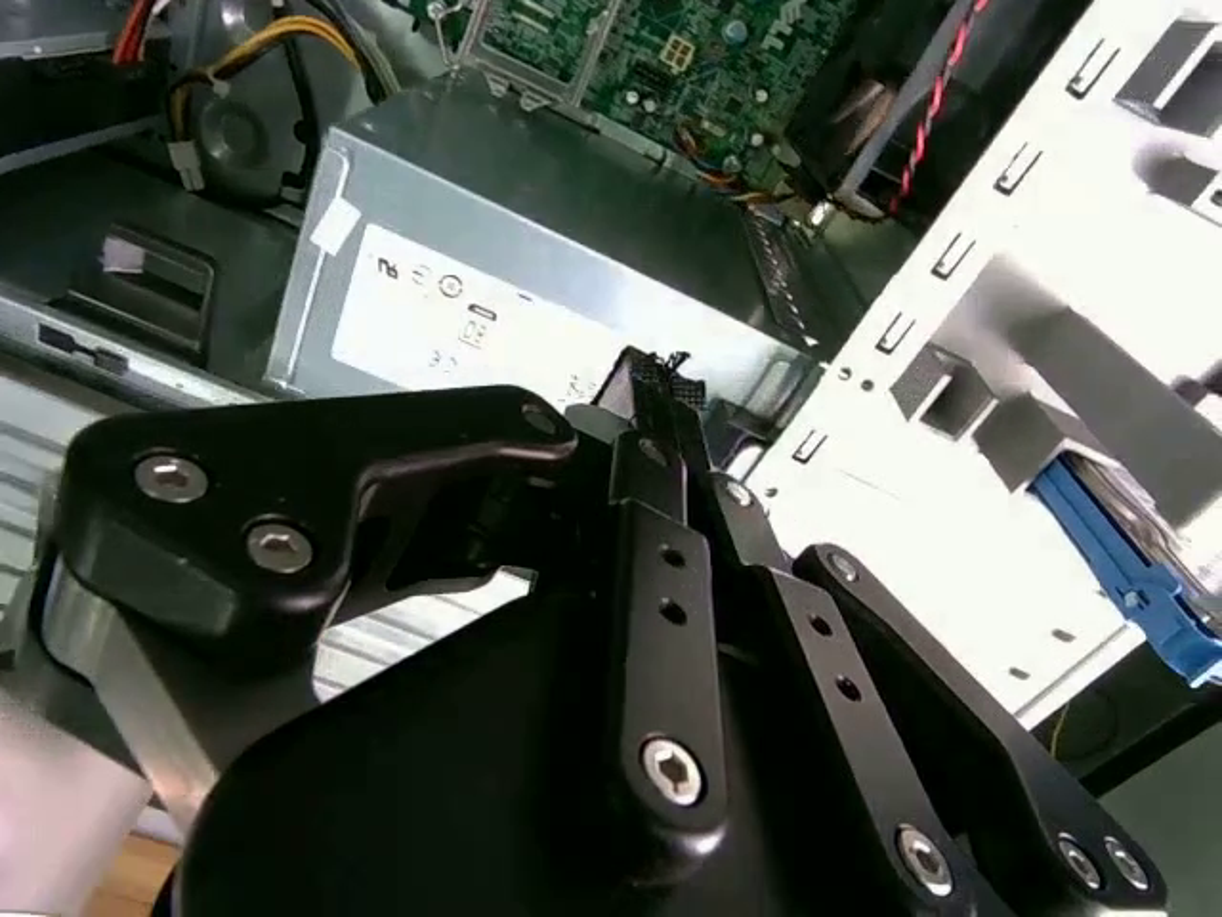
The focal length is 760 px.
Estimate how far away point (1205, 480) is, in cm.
24.6
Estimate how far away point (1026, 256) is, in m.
0.339
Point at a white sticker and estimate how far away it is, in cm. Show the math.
Position in the image: (340, 218)
Opposite edges: (321, 247), (351, 202)
Apparent size = √((351 - 321)² + (247 - 202)²) = 54 px
True size ≈ 1.5 cm
Distance from the camera = focal length · true size / apparent size = 760 · 1.5 / 54 = 21.1 cm
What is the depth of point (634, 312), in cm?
20.3
